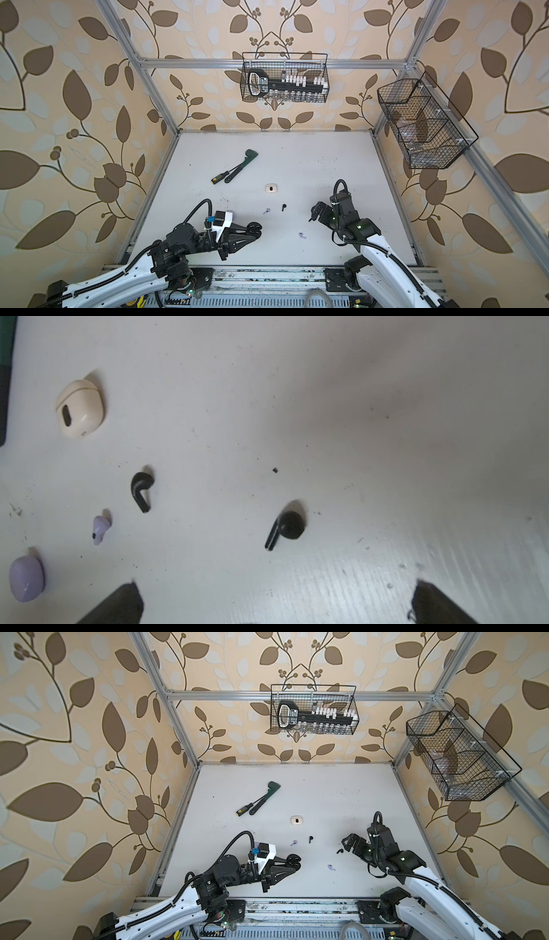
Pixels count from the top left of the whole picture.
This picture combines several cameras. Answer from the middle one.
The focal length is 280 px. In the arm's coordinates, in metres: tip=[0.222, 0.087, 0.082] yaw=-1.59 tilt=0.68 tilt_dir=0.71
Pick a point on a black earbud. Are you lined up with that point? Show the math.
Black earbud: pixel (284, 527)
Where the gripper would land if it went straight down: (334, 537)
Gap right in the image ≈ -0.028 m
Gap up in the image ≈ 0.003 m
Image right, in the arm's axes = (cos(yaw), sin(yaw)) = (cos(-1.59), sin(-1.59)) = (-0.019, -1.000)
Image up, in the arm's axes = (-sin(yaw), cos(yaw)) = (1.000, -0.019)
Move = gap right * image right + gap up * image up = -0.028 * (-0.019, -1.000) + 0.003 * (1.000, -0.019) = (0.004, 0.028) m
Target = tip + move = (0.222, 0.087) + (0.004, 0.028) = (0.226, 0.115) m
Distance to move = sqrt(0.004^2 + 0.028^2) = 0.028 m
Lined up (within 0.02 m)? 0.028 >= 0.02, so no
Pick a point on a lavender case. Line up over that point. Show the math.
Lavender case: pixel (27, 578)
Where the gripper would land if it went straight down: (334, 537)
Gap right in the image ≈ -0.353 m
Gap up in the image ≈ -0.091 m
Image right, in the arm's axes = (cos(yaw), sin(yaw)) = (cos(-1.59), sin(-1.59)) = (-0.019, -1.000)
Image up, in the arm's axes = (-sin(yaw), cos(yaw)) = (1.000, -0.019)
Move = gap right * image right + gap up * image up = -0.353 * (-0.019, -1.000) + (-0.091) * (1.000, -0.019) = (-0.084, 0.355) m
Target = tip + move = (0.222, 0.087) + (-0.084, 0.355) = (0.138, 0.442) m
Distance to move = sqrt((-0.084)^2 + 0.355^2) = 0.365 m
Lined up before the move (within 0.02 m)? 0.365 >= 0.02, so no
